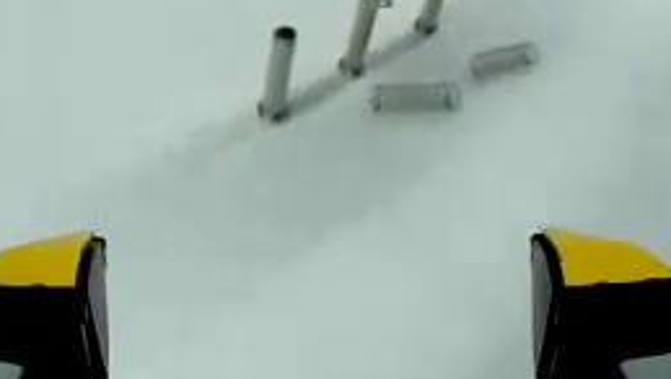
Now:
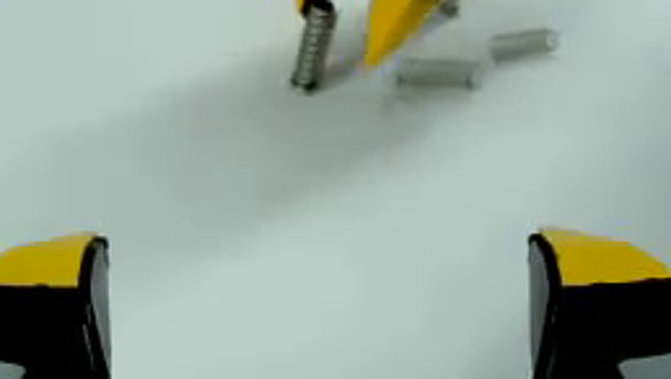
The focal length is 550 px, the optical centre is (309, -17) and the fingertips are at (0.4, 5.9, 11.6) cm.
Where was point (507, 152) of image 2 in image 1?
[491, 172]
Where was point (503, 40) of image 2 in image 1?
[483, 57]
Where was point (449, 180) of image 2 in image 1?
[432, 205]
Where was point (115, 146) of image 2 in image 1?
[99, 188]
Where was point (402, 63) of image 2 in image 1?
[377, 89]
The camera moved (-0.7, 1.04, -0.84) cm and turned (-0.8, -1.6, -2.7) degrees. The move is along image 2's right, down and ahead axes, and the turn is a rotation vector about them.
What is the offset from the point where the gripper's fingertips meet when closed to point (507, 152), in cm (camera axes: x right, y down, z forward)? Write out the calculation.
In image 1: (491, 172)
Lens distortion: too large to triangulate
Estimated depth ≈ 28.4 cm
Right of the camera ≈ 11.1 cm
Down from the camera ≈ 9.5 cm
Offset = (right, down, depth) − fingertips = (11.1, 9.5, 28.4) − (0.4, 5.9, 11.6) = (10.7, 3.6, 16.8) cm
Would the fingertips close on that exact spot? no
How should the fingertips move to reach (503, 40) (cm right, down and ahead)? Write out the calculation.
In image 1: (483, 57)
Lens distortion: small
With the camera's turn undone = (483, 57) rotated by (0.8, 1.6, 2.7) degrees = (496, 58)
Parallax in y = 58 − 40 = 18 px
Pixels from centre = 58 − (-17) = 75 px
Depth = (focal length × move down − pixels from centre × move ahead) / parallax = (550 × 1.04 − 75 × (-0.84)) / 18 = (572 − (-63)) / 18 = 635 / 18 = 35.3 cm
Right of the camera ≈ 13.1 cm
Down from the camera ≈ 3.8 cm
Offset = (right, down, depth) − fingertips = (13.1, 3.8, 35.3) − (0.4, 5.9, 11.6) = (12.7, -2.1, 23.7) cm
Would the fingertips close on that exact spot? no
